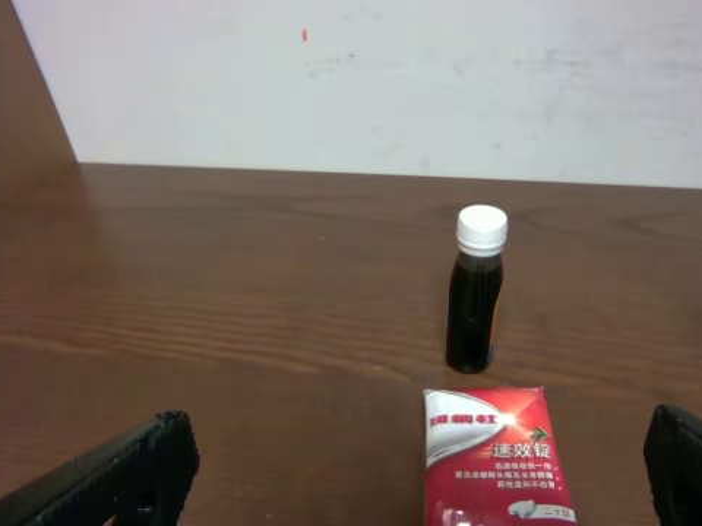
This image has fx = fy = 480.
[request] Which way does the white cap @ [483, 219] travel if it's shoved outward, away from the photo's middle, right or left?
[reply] Right.
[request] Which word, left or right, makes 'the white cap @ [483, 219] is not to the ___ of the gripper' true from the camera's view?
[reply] Left.
